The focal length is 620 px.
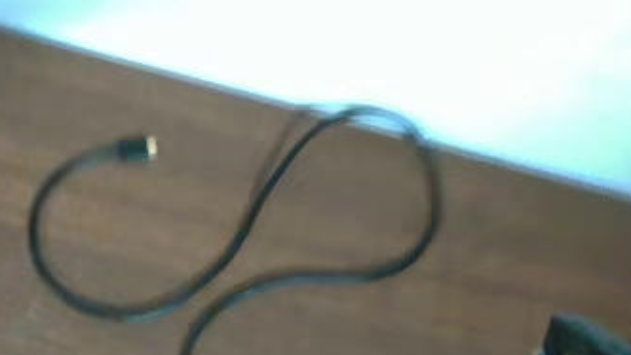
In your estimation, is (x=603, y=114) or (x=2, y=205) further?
(x=603, y=114)

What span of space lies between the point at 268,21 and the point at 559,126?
0.221 meters

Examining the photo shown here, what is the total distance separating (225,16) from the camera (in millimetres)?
409

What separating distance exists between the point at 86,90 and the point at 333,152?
0.196 meters

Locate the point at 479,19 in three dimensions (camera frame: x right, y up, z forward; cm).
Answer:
(9.7, 9.4, 37.3)

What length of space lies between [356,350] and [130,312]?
5.96 inches

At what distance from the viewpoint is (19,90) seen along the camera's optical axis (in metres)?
0.441

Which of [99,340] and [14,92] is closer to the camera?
[99,340]

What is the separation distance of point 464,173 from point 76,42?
1.059ft

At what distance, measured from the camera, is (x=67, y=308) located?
39.4 cm

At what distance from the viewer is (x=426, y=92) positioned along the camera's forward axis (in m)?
0.450

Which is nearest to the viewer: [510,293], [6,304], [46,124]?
[6,304]

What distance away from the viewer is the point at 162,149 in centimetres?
45.0

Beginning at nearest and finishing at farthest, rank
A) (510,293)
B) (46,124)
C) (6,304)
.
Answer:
1. (6,304)
2. (46,124)
3. (510,293)

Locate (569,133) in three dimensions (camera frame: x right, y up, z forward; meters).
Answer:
(0.181, 0.033, 0.466)

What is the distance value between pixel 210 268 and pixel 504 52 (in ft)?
0.784

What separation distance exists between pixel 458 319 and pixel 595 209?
15.3 cm

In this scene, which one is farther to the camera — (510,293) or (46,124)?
(510,293)

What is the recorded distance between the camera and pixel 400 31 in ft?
1.292

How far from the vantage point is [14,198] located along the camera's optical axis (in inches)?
16.18

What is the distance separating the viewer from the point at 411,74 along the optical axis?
433mm

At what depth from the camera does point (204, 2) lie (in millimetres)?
398

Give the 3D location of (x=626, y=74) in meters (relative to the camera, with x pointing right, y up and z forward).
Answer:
(0.190, 0.064, 0.397)
